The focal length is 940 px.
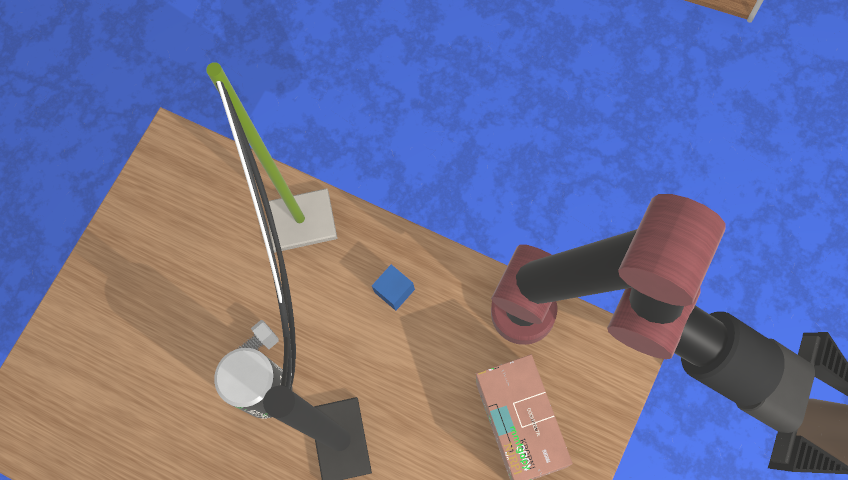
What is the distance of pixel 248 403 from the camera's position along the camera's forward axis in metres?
1.032

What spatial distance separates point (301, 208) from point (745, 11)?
1354 millimetres

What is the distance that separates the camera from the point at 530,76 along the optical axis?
212.1 centimetres

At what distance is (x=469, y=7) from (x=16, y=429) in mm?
1416

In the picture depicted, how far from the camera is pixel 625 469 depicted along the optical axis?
1862 millimetres

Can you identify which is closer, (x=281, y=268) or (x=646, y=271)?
(x=646, y=271)

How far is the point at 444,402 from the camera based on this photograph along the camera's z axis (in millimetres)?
1141

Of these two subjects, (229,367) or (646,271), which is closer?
(646,271)

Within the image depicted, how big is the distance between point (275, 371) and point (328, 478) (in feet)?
0.496

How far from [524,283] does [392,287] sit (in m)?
0.225

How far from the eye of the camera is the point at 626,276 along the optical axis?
2.400 ft

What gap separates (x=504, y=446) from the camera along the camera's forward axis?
1.045 m

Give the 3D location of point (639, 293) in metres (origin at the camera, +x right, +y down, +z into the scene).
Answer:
(0.178, 0.044, 0.776)

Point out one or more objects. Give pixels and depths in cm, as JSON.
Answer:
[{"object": "can", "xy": [247, 380], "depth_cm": 103.8}]

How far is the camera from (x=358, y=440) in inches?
44.03

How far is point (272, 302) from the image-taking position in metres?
1.189

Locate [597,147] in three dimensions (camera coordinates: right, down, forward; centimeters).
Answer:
(38.0, -20.3, 206.2)

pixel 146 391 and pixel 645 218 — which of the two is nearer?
pixel 645 218
